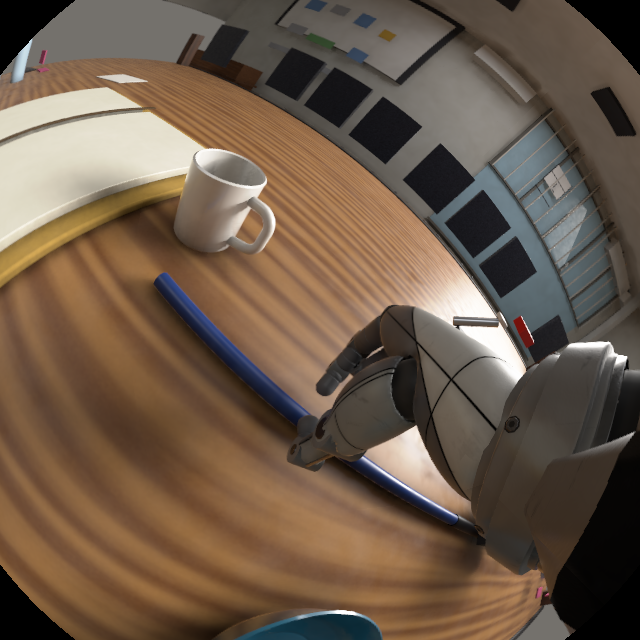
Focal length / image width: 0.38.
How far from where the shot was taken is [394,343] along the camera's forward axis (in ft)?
0.338

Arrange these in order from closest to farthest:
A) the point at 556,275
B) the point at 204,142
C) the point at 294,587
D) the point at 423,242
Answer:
the point at 294,587 < the point at 204,142 < the point at 423,242 < the point at 556,275

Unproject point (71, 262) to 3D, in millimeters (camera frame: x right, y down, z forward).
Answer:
(-214, -50, 126)

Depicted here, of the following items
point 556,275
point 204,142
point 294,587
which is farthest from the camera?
point 556,275

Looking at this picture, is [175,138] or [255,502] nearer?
[255,502]

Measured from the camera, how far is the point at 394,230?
694mm

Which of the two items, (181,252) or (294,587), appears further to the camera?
(181,252)

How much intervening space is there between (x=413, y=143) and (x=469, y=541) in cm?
347.0

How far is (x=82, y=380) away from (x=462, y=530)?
0.449m

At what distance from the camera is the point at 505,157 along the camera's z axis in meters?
1.899

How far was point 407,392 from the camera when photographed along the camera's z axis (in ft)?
0.252

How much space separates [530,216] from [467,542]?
3.594 meters

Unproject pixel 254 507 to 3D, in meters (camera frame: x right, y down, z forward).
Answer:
(-0.046, 0.132, 0.131)

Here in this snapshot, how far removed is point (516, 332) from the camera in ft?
10.154

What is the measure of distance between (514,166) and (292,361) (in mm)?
3573

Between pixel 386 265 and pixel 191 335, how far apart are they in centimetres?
41.3

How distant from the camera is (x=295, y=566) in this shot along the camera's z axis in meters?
0.114

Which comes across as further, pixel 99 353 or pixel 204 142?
pixel 204 142

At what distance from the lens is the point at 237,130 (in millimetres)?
472

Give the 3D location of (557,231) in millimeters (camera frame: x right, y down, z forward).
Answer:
(3271, -1219, 2029)

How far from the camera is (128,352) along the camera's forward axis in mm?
136

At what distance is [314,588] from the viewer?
10.6 centimetres

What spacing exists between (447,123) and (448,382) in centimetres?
347.9
